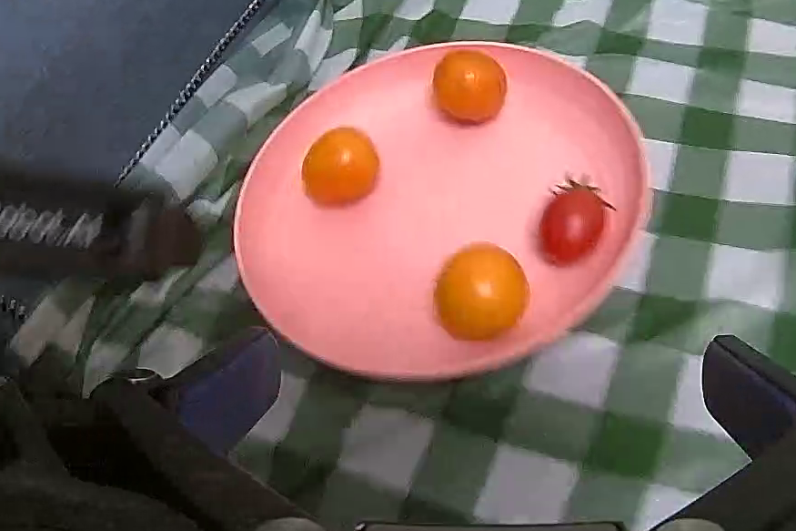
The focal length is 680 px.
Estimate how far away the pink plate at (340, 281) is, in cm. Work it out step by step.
Physical size ~ 19.4 cm
Edges: (236, 256), (646, 166)
Apparent size = sqrt((646 - 236)**2 + (256 - 166)**2) = 420 px
Depth = focal length * physical size / apparent size = 680 * 19.4 / 420 = 31.4 cm
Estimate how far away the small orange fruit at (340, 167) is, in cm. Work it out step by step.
Physical size ~ 3.8 cm
Edges: (340, 127), (340, 204)
Apparent size = 204 - 127 = 77 px
Depth = focal length * physical size / apparent size = 680 * 3.8 / 77 = 33.6 cm
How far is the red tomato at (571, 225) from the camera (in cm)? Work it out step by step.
Physical size ~ 3.7 cm
Edges: (553, 262), (591, 186)
Apparent size = sqrt((591 - 553)**2 + (262 - 186)**2) = 85 px
Depth = focal length * physical size / apparent size = 680 * 3.7 / 85 = 29.6 cm
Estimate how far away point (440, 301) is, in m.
0.271
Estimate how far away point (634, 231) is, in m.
0.278
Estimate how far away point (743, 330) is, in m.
0.266
